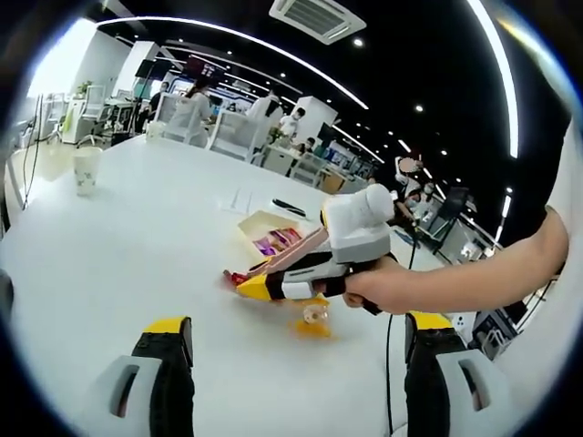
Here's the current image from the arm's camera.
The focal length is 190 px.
> Which is the far one, pixel (276, 238) or pixel (323, 347)?
I think pixel (276, 238).
> From the camera, how far is pixel (385, 283)?
Close to 181 mm.
> which of pixel (300, 174) and pixel (271, 172) does the camera see from farther away
I'd go with pixel (300, 174).
> How far is pixel (316, 173) from me, looking through this camera?
About 3188 mm.
> Is it more than 100 mm from the camera to pixel (354, 257)? (Y/N)
Y.
